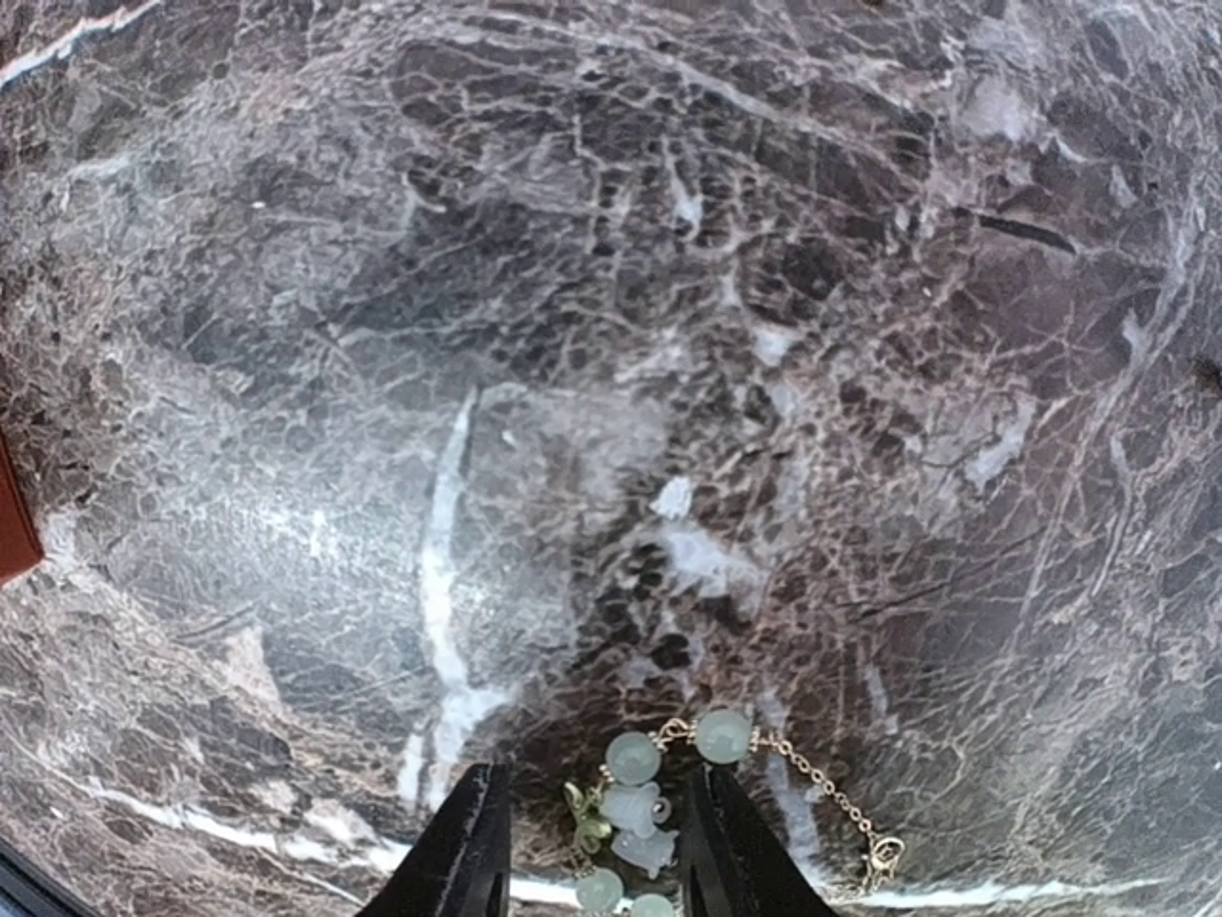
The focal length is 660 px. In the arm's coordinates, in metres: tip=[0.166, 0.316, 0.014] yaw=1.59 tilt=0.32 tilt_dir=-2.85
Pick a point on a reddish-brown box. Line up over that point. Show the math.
Reddish-brown box: at (23, 535)
Where the gripper would land: (597, 782)
Gap right in the image ≈ -0.118 m
Gap up in the image ≈ 0.035 m
Image right, in the arm's axes = (cos(yaw), sin(yaw)) = (cos(1.59), sin(1.59)) = (-0.019, 1.000)
Image up, in the arm's axes = (-sin(yaw), cos(yaw)) = (-1.000, -0.019)
Move = gap right × image right + gap up × image up = -0.118 × (-0.019, 1.000) + 0.035 × (-1.000, -0.019) = (-0.033, -0.119) m
Goal = tip + move = (0.166, 0.316) + (-0.033, -0.119) = (0.133, 0.197) m
Distance to move = √((-0.033)² + (-0.119)²) = 0.123 m
Lined up before moving (within 0.02 m)? 0.123 ≥ 0.02, so no
